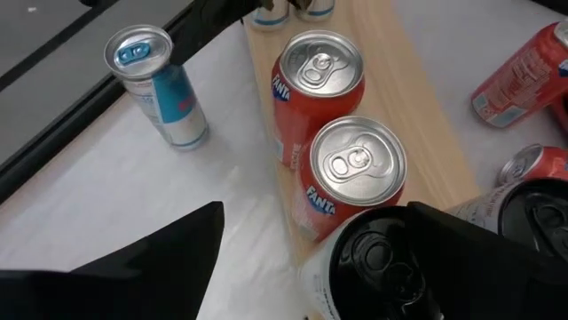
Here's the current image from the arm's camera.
### Straight-line distance, gripper fingertips to the red can at column 318, row 81?
A. 2.5 cm B. 9.6 cm C. 4.9 cm
B

### What forward advance puts the fingertips level with the slim blue-and-silver can at column 138, row 48?
A. 27.9 cm B. 14.3 cm
B

### Give the up/down error between the gripper's forward axis and the black-topped can at column 361, row 279, measured in the wrist camera view.
A. up 2.0 cm B. down 2.0 cm
B

### Give me the depth of the black-topped can at column 361, row 279.
A. 5.0 cm B. 10.4 cm
B

